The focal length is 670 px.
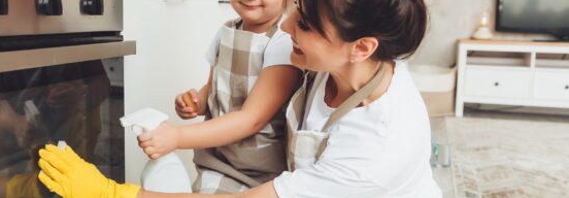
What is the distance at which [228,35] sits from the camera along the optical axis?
133 cm

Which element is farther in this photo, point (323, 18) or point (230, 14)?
point (230, 14)

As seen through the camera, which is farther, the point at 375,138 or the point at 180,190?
the point at 180,190

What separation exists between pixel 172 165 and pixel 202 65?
0.87 m

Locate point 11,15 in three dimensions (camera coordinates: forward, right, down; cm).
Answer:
(106, -44, -14)

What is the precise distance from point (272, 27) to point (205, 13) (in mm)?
687

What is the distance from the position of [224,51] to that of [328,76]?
284 mm

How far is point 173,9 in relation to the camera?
170cm

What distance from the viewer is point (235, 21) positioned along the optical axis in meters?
1.40

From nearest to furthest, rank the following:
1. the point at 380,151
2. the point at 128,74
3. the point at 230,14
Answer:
the point at 380,151, the point at 128,74, the point at 230,14

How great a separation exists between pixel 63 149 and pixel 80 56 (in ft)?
0.57

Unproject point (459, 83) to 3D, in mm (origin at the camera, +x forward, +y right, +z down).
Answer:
(4928, 1244, -114)

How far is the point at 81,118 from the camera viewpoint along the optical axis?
4.27 feet

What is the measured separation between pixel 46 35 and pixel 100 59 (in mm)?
151

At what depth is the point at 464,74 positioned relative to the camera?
4.91 m

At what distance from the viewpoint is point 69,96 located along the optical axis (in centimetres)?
124

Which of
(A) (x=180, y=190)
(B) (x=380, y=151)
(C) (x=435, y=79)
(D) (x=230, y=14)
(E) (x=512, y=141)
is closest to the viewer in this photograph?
(B) (x=380, y=151)

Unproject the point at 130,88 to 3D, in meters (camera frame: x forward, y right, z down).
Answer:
(1.49, -0.35, -0.02)

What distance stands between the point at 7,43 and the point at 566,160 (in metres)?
3.06

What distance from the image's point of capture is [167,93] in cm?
171

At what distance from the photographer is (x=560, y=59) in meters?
5.14

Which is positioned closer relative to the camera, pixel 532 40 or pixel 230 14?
pixel 230 14

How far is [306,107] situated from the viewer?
1.17 m
